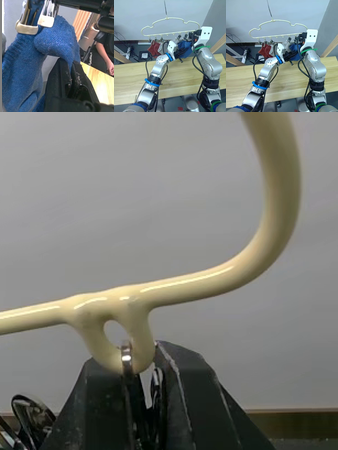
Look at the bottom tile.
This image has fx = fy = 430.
what depth is pixel (167, 388) at
Answer in mm. Answer in a sentence.
Answer: It's roughly 83 millimeters from the lens.
Judging from the image, how far is pixel (163, 384) from pixel (251, 257) (mm)? Answer in a sentence.
Answer: It comes to 30 millimeters.
What's the camera's distance to pixel (124, 322) (mm)? Tell me briefly.
Answer: 82 millimeters from the camera.
dist pixel (190, 291) to pixel (167, 388) (mm)? Tell me briefly.
Answer: 19 millimeters or so.
